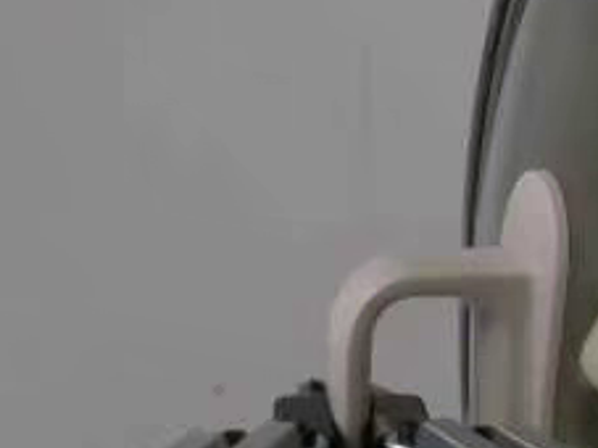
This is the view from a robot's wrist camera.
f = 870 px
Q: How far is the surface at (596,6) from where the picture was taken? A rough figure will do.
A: 0.26 metres
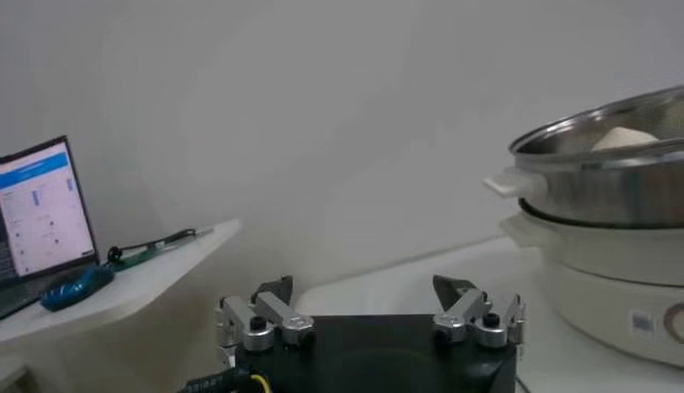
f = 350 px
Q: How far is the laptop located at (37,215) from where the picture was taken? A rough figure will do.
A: 0.67 metres
